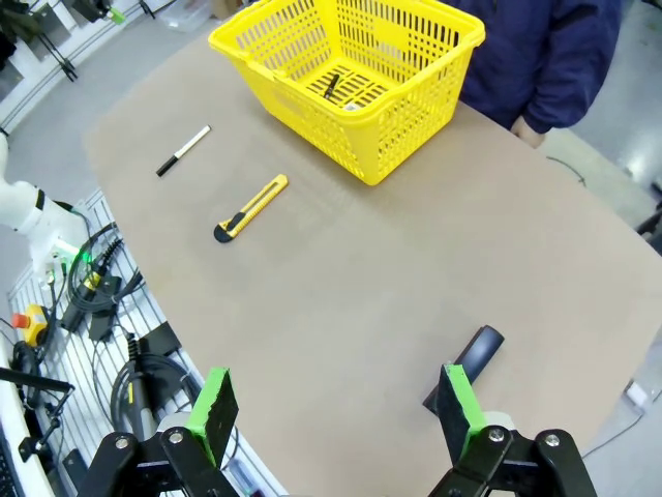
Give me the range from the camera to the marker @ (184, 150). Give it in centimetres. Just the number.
66.3

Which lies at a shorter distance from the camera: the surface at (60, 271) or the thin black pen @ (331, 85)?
thin black pen @ (331, 85)

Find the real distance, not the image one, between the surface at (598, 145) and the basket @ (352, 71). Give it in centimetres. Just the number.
155.4

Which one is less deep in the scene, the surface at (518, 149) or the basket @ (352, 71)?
surface at (518, 149)

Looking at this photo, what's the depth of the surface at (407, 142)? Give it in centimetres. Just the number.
49.6

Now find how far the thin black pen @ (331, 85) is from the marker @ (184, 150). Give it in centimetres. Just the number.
30.2

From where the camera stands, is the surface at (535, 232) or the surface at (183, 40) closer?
surface at (535, 232)

